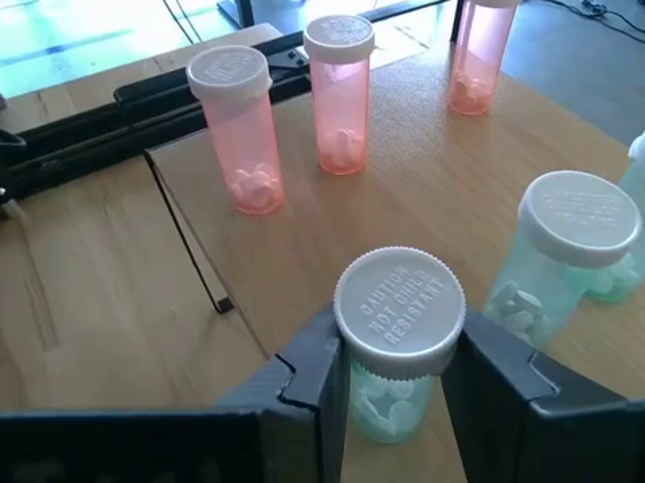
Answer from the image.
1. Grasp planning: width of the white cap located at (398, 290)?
around 2.6 cm
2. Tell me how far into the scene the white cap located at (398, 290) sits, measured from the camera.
around 9.1 cm
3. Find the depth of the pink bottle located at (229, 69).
around 14.4 cm
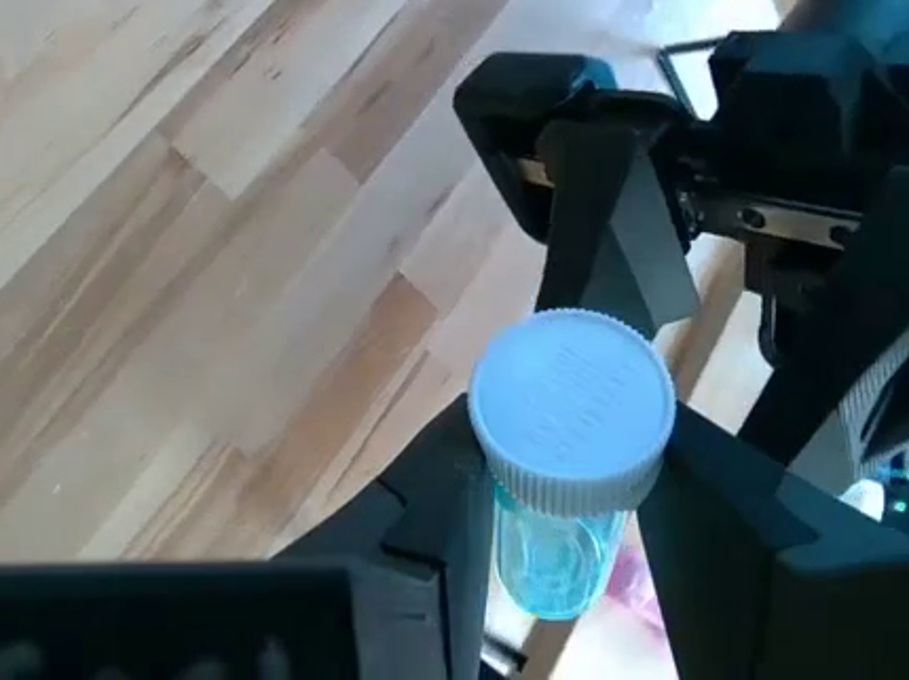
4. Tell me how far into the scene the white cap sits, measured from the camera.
around 9.2 cm
